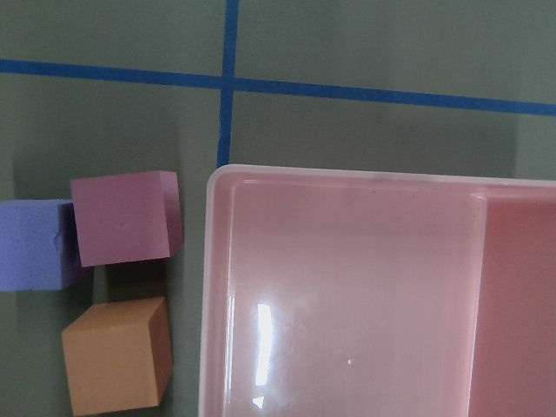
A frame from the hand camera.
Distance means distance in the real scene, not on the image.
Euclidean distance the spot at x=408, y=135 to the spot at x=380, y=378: 8.4 in
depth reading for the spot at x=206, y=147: 12.9 in
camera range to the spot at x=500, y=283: 13.0 in
